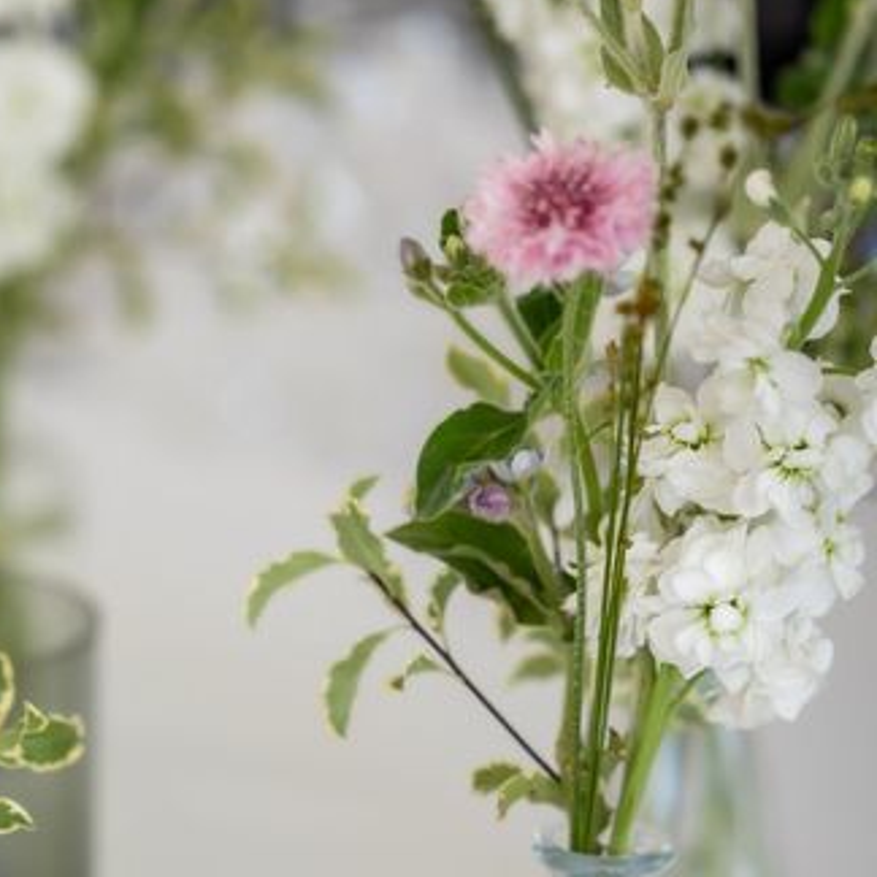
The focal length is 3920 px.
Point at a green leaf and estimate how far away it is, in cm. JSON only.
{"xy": [483, 561], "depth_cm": 77.1}
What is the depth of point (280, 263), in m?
1.377
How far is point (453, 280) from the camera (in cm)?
71.4
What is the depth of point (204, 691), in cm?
118.6
